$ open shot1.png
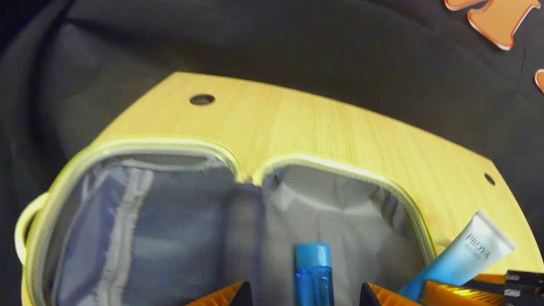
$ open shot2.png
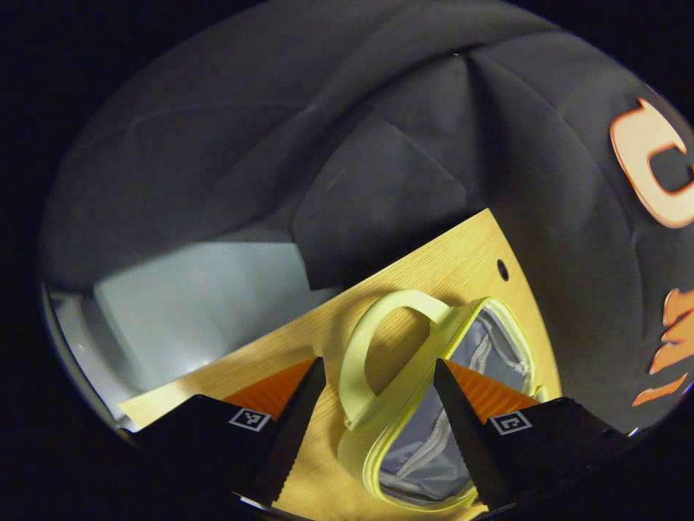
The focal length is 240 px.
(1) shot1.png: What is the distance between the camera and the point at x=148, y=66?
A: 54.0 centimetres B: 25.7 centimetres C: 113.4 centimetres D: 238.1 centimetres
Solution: A
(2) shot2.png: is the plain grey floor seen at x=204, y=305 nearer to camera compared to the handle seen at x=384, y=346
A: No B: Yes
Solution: A
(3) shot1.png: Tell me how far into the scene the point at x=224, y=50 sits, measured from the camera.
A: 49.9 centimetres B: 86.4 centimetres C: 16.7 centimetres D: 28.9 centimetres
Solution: A
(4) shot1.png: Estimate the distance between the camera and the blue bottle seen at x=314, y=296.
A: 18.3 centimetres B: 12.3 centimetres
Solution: A
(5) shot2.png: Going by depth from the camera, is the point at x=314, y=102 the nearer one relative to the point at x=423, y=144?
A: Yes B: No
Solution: A
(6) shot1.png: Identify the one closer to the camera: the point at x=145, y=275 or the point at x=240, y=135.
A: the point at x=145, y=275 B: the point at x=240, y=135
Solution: A
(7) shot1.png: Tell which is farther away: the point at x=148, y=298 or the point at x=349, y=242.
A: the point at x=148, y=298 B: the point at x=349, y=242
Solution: B
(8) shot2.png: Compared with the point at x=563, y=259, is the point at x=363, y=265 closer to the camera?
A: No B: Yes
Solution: A
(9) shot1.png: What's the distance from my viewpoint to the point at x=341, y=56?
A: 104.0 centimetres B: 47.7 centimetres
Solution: B
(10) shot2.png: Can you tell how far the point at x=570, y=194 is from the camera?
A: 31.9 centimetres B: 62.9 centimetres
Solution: A
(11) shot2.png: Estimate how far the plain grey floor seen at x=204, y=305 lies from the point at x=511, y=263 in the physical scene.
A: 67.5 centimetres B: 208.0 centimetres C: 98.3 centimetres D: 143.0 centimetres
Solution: C
